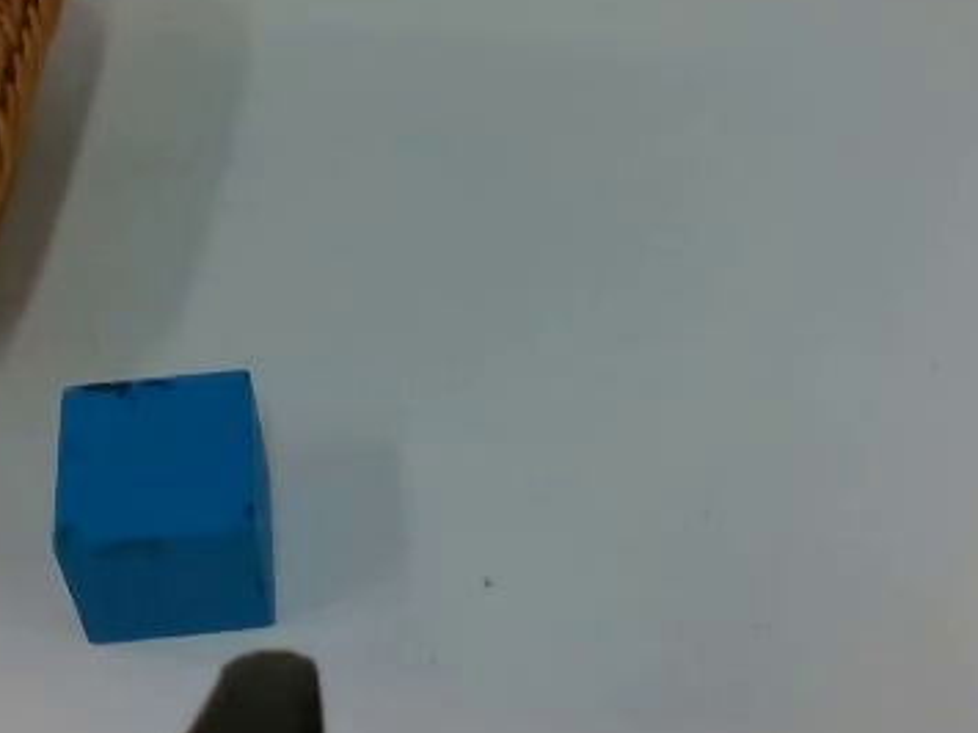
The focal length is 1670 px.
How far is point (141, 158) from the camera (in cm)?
55.6
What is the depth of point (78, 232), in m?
0.54
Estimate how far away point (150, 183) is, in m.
0.55
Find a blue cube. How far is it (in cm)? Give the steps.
Position in the image: (161, 500)
Opposite edges: (149, 382), (172, 634)
Span in the image = sqrt((172 - 149)^2 + (634 - 382)^2) = 253 px
Actual span ≈ 6.5 cm
Distance from the camera = focal length * actual span / span in the image = 1670 * 6.5 / 253 = 42.9 cm
